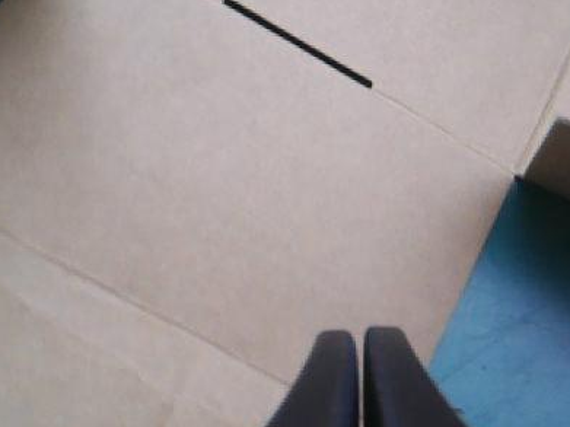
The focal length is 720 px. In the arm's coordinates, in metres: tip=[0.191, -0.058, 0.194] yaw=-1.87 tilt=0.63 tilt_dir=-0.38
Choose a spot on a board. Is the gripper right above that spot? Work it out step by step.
Board: pixel (258, 171)
Spot straight below the gripper: (338, 384)
Error right in the image: about -0.027 m
Error up in the image: about 0.075 m
Image right, in the arm's axes = (cos(yaw), sin(yaw)) = (cos(-1.87), sin(-1.87)) = (-0.295, -0.956)
Image up, in the arm's axes = (-sin(yaw), cos(yaw)) = (0.956, -0.295)
Move = error right * image right + error up * image up = -0.027 * (-0.295, -0.956) + 0.075 * (0.956, -0.295) = (0.080, 0.004) m
Goal = tip + move = (0.191, -0.058) + (0.080, 0.004) = (0.271, -0.054) m
Length of the move = sqrt(0.080^2 + 0.004^2) = 0.080 m
Lined up (within 0.02 m)? 0.080 >= 0.02, so no
